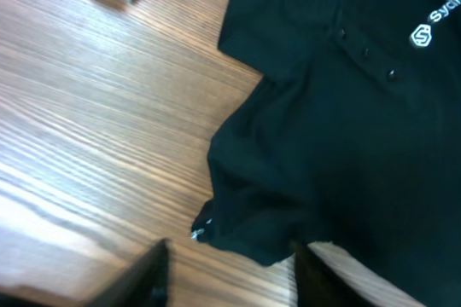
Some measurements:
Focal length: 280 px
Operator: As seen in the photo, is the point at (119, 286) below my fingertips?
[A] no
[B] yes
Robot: [B]
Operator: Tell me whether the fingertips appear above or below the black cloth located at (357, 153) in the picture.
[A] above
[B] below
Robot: [B]
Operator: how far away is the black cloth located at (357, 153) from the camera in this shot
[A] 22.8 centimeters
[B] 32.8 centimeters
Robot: [B]
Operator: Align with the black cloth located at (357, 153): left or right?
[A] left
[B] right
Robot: [B]
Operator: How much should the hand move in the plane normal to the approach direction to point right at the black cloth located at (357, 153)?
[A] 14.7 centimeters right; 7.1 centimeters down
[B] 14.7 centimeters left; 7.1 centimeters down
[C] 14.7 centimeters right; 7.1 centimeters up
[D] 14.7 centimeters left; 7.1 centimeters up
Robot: [A]
